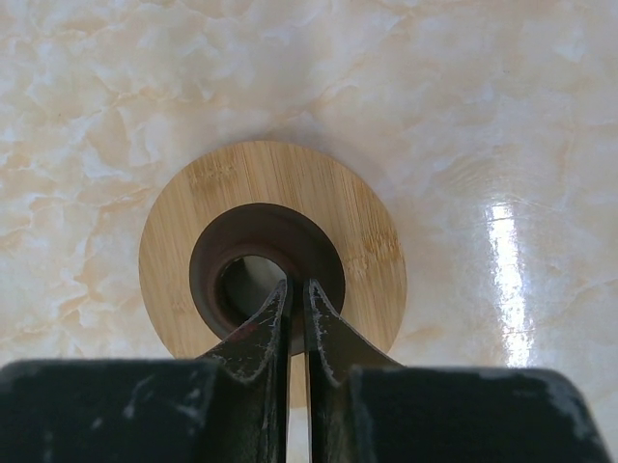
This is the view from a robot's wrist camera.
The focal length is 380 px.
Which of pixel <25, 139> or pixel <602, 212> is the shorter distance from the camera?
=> pixel <602, 212>
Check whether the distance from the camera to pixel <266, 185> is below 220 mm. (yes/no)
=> yes
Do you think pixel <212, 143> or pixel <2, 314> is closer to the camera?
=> pixel <212, 143>
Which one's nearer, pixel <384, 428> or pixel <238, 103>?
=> pixel <384, 428>
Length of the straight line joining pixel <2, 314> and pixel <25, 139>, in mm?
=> 100
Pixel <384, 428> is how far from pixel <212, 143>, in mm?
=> 158
